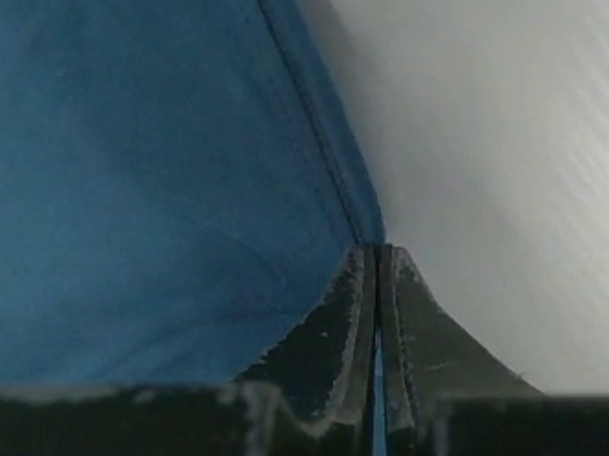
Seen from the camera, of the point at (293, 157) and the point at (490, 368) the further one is the point at (293, 157).
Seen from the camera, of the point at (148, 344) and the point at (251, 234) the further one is the point at (148, 344).
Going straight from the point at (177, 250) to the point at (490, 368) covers 5 inches.
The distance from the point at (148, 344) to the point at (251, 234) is 2 inches.
